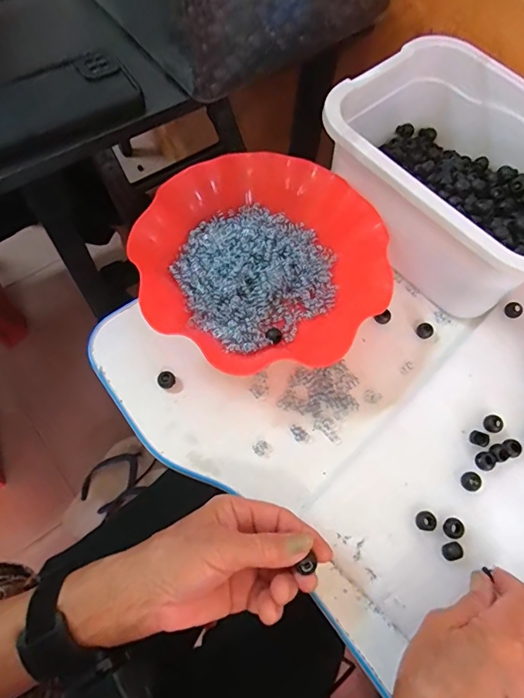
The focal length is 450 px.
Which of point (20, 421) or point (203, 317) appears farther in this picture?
point (20, 421)

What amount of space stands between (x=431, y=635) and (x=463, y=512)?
10.1 centimetres

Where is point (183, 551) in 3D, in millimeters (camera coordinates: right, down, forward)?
(-51, 131, 292)

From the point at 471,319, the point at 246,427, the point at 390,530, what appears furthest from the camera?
the point at 471,319

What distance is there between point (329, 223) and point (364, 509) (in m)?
0.27

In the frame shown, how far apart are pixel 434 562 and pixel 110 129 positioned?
453mm

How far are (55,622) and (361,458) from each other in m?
0.25

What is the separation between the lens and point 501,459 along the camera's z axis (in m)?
0.38

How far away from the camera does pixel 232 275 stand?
1.414 feet

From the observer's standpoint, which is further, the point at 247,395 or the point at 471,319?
the point at 471,319

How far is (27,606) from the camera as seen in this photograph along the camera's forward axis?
0.30 meters

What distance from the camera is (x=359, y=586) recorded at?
0.35 metres

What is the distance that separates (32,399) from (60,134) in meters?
0.84

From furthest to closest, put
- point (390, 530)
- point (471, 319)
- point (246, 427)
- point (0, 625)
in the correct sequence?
1. point (471, 319)
2. point (246, 427)
3. point (390, 530)
4. point (0, 625)

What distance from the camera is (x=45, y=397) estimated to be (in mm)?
1082

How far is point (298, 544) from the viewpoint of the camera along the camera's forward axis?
307 mm

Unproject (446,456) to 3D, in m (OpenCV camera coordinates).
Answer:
(0.158, 0.092, 0.386)

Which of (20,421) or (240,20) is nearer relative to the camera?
(240,20)

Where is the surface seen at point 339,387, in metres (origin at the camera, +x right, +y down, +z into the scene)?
(0.072, 0.035, 0.416)

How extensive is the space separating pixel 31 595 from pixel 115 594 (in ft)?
0.21

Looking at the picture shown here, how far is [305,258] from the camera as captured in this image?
0.45m

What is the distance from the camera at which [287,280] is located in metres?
0.45

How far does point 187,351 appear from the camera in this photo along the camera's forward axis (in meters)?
0.42
